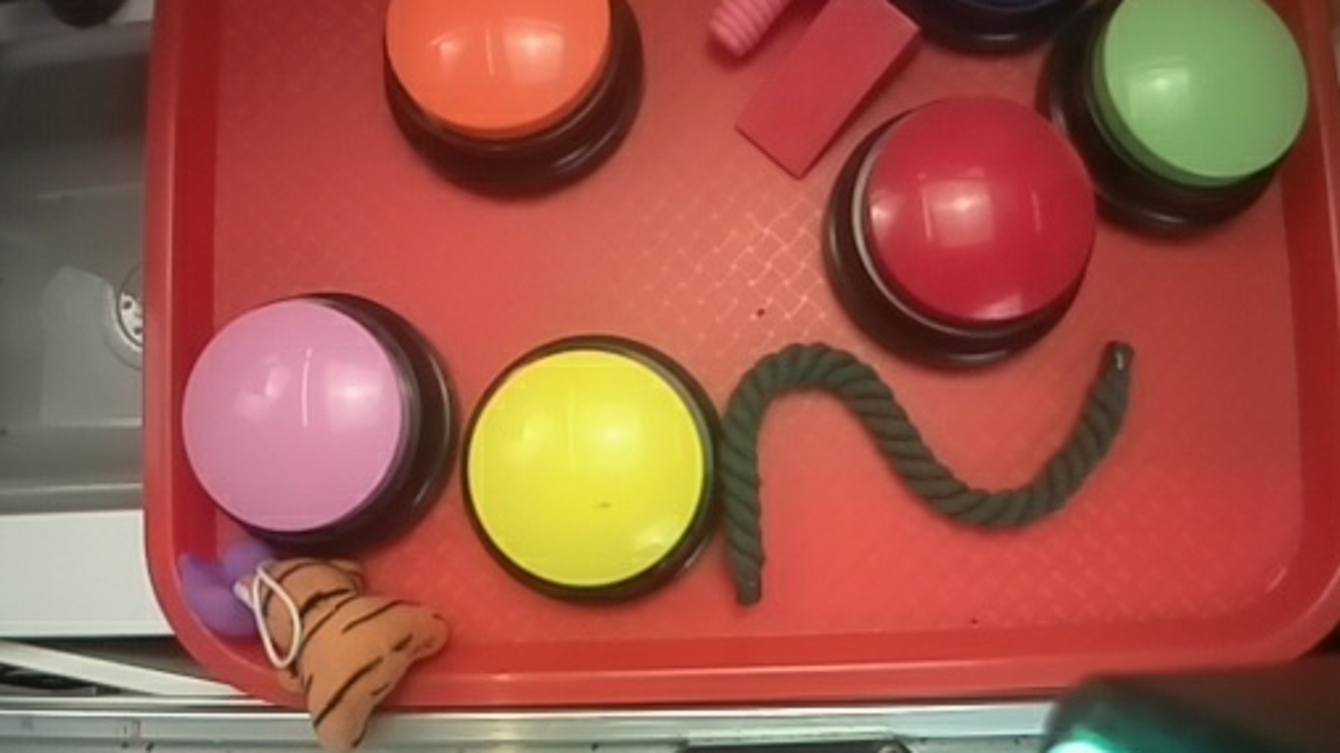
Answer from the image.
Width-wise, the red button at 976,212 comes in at 7 cm.
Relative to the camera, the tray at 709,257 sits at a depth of 30 cm.
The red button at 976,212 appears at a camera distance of 26 cm.
